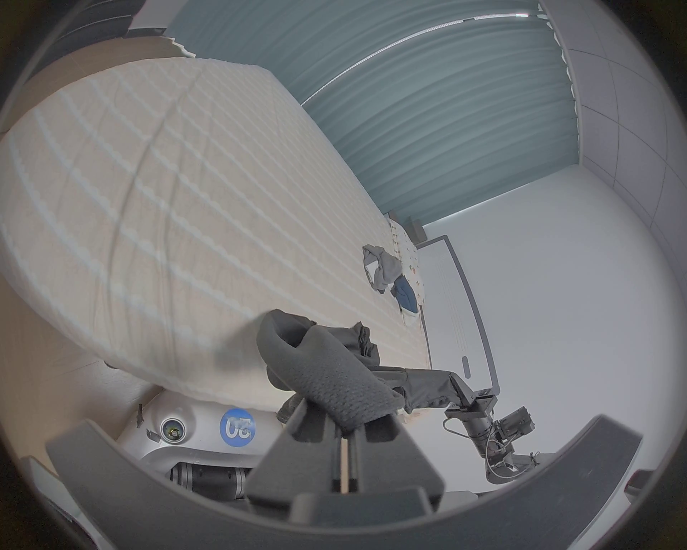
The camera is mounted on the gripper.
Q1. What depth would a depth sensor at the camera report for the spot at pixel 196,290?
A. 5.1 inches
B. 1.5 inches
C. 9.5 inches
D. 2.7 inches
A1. C

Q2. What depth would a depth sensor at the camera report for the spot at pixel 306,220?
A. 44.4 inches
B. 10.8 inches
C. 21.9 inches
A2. C

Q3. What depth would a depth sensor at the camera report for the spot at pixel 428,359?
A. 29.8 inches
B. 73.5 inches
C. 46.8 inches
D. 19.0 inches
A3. C

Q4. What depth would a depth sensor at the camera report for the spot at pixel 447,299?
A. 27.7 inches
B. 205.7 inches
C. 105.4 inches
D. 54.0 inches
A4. D

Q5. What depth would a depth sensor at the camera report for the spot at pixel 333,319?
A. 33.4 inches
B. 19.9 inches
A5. B

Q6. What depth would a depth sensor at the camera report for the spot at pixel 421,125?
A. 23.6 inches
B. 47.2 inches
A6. B

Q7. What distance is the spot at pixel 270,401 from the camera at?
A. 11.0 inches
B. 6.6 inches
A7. A

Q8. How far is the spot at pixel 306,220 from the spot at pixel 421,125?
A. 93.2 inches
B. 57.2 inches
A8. B

